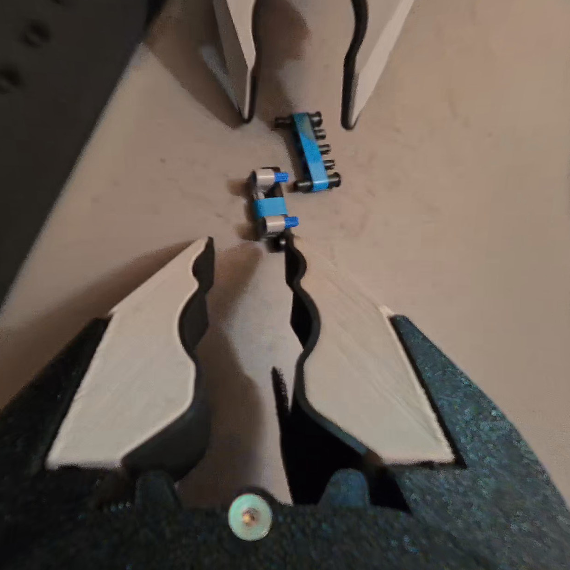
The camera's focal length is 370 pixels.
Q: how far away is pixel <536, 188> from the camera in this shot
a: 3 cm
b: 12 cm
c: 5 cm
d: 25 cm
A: d: 25 cm
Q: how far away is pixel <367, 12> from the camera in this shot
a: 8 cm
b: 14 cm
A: b: 14 cm
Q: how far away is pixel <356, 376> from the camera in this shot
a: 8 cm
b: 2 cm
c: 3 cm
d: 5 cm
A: a: 8 cm
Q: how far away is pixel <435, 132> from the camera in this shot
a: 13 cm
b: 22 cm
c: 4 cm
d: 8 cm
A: b: 22 cm
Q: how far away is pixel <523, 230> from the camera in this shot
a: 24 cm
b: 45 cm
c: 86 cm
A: a: 24 cm
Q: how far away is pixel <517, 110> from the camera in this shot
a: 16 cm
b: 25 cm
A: b: 25 cm
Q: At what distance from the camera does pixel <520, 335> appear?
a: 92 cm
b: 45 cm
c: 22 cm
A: c: 22 cm
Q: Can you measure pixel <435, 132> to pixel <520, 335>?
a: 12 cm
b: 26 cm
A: a: 12 cm
